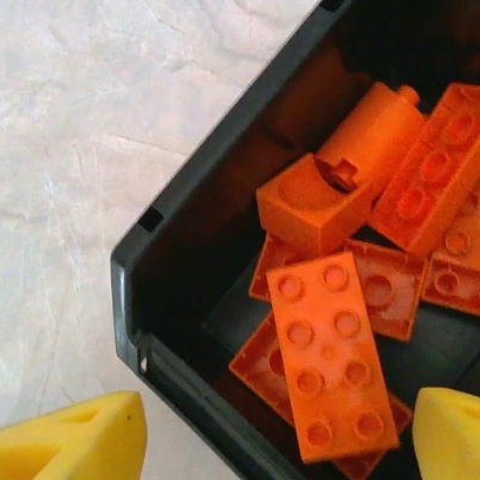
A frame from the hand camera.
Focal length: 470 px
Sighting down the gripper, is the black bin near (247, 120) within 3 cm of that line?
No
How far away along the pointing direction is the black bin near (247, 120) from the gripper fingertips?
The black bin near (247, 120): 76 mm.
